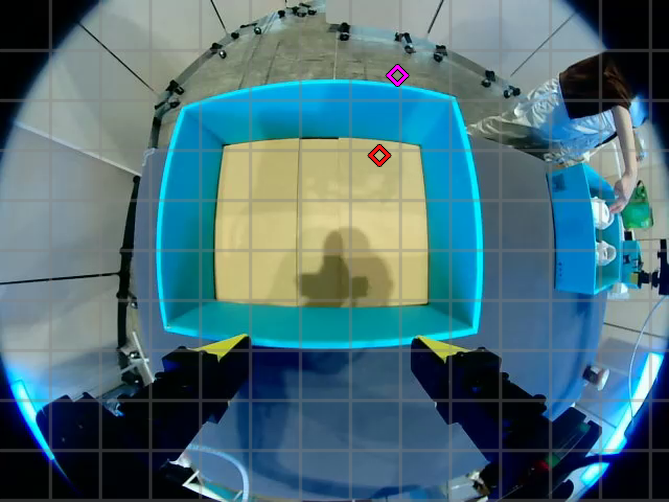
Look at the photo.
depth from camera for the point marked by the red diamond From the lens, the point marked by the red diamond is about 0.337 metres away.
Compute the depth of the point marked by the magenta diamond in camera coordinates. Seen from the camera, the point marked by the magenta diamond lies at a depth of 1.094 metres.
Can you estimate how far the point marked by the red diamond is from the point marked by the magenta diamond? The Euclidean distance from the point marked by the magenta diamond to the point marked by the red diamond measures 1.369 metres.
